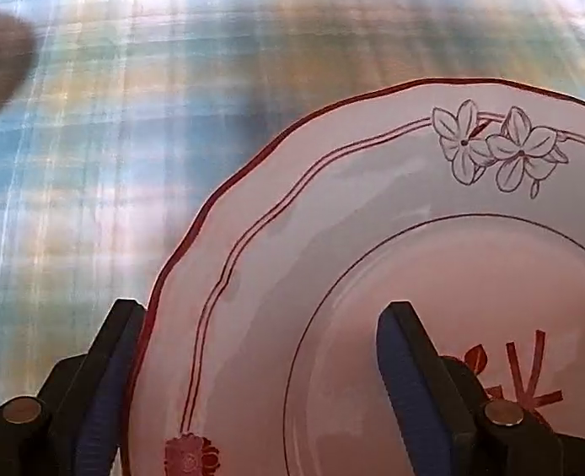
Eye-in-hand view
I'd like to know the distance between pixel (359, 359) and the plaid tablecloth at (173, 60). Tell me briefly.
Approximately 27.1 cm.
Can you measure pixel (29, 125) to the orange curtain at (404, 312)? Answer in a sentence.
I can't see the orange curtain here.
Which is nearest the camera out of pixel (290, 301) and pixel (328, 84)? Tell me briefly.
Pixel (290, 301), it seems.
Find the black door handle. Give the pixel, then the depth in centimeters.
No black door handle in view, so I can't say.
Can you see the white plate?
Yes.
